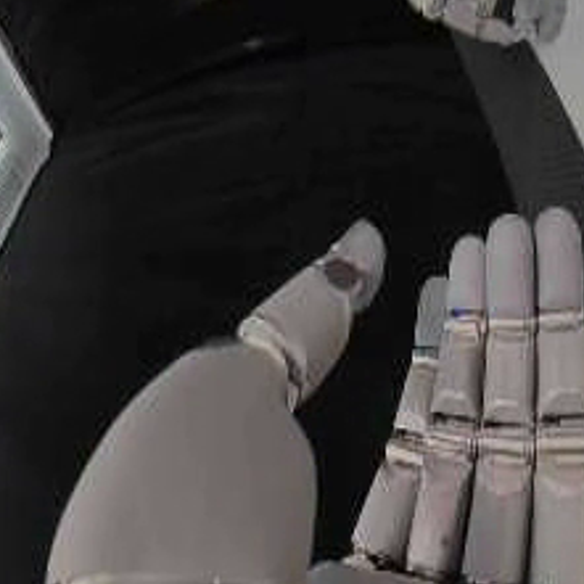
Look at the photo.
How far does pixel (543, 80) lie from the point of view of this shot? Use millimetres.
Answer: Its depth is about 301 millimetres.
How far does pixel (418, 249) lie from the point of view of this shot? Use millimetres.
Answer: Its depth is about 829 millimetres.
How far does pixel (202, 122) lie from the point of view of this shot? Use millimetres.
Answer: Its depth is about 1332 millimetres.
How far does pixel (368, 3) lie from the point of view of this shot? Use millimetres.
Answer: Its depth is about 1236 millimetres.
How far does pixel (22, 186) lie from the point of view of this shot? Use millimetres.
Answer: Its depth is about 1430 millimetres.
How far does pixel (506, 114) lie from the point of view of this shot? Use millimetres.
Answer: Its depth is about 434 millimetres.
